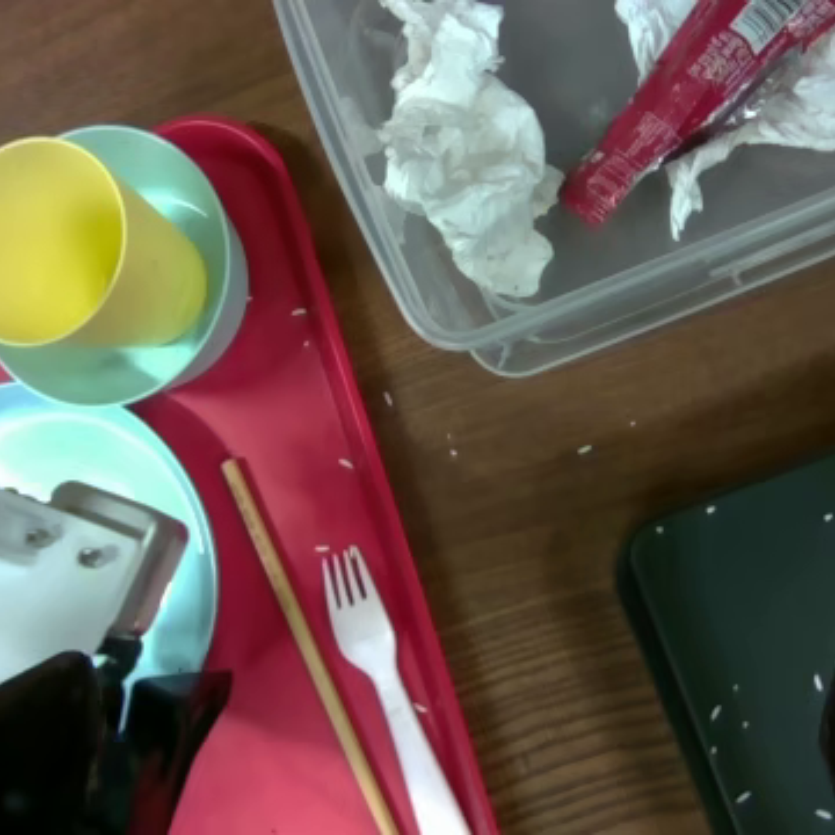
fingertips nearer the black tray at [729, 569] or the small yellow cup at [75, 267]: black tray
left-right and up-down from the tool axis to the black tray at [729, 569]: right: 11.0 cm, then down: 11.7 cm
